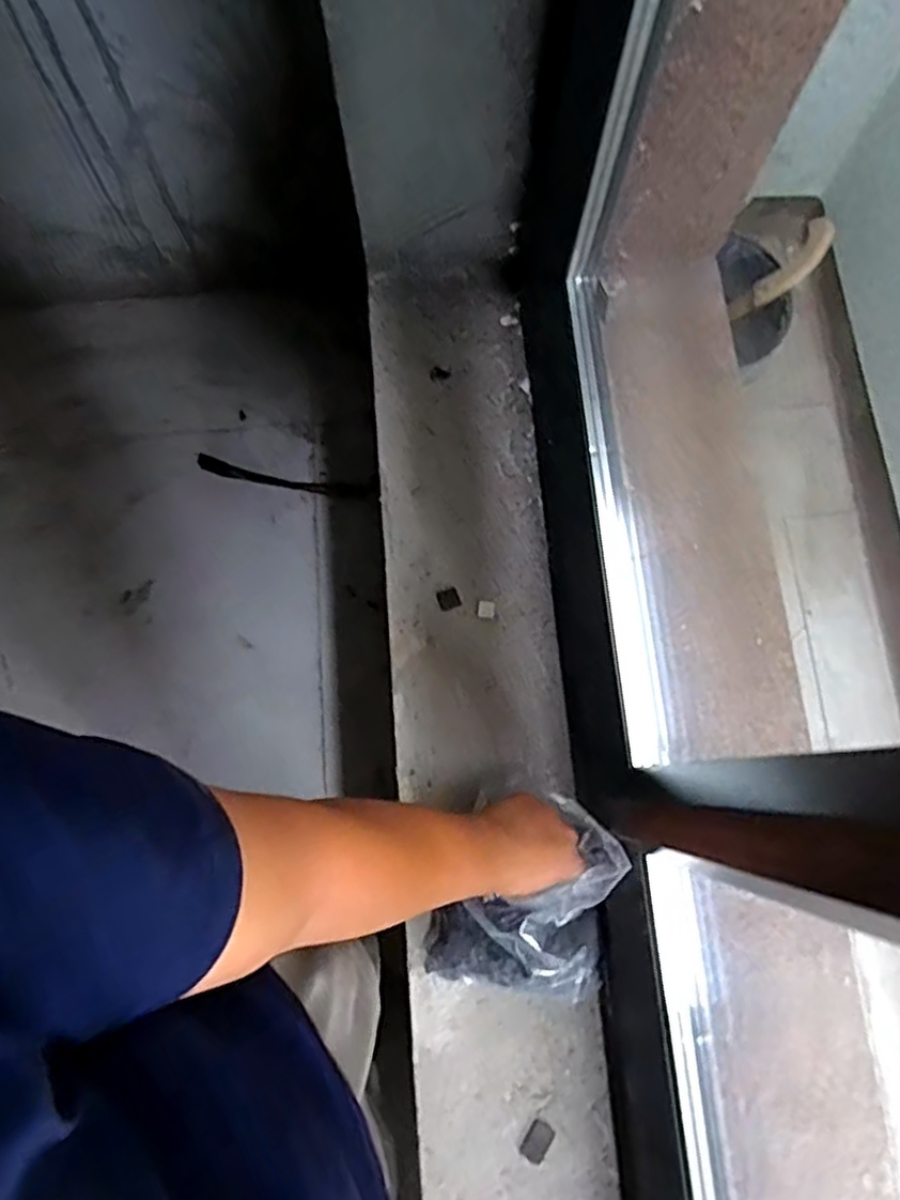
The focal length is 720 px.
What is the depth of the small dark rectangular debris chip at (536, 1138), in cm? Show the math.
Edges: (547, 1122), (527, 1160)
Real size ~ 4.2 cm
Size in the image = sqrt((547 - 527)**2 + (1160 - 1122)**2) = 43 px
Distance from the camera = focal length * real size / size in the image = 720 * 4.2 / 43 = 70.3 cm
